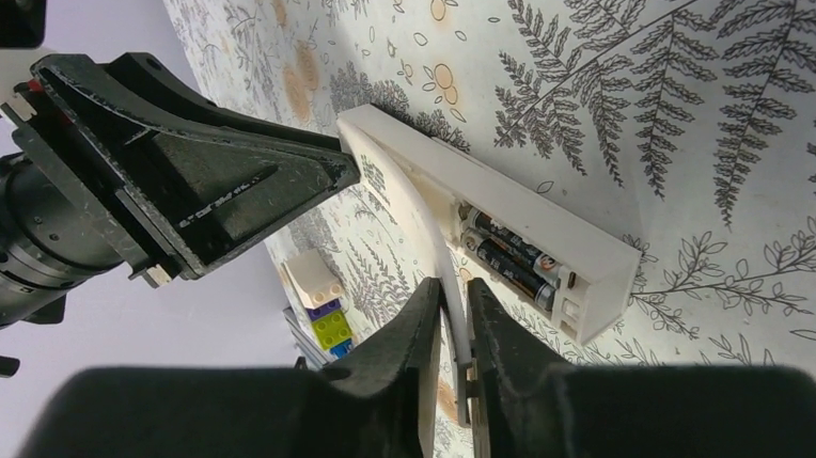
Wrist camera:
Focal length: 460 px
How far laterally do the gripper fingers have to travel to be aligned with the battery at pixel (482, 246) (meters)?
0.009 m right

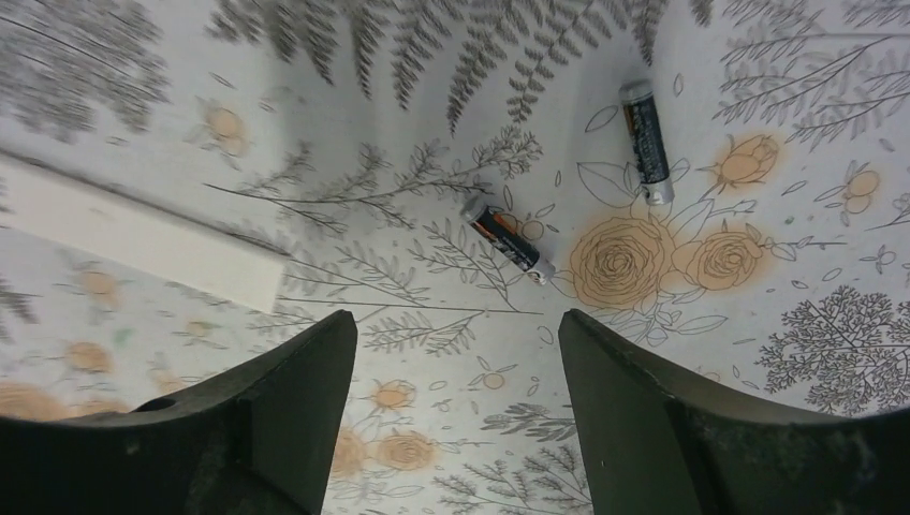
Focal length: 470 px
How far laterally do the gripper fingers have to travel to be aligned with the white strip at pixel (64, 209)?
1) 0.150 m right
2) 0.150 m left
2

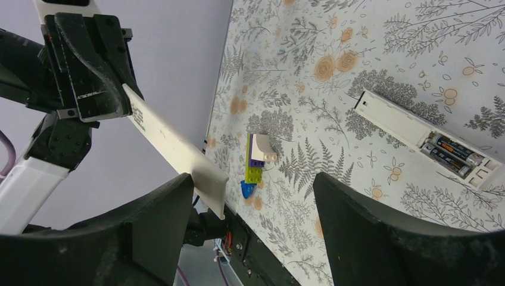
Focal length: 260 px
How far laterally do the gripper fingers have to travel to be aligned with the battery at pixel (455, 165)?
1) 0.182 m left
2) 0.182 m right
2

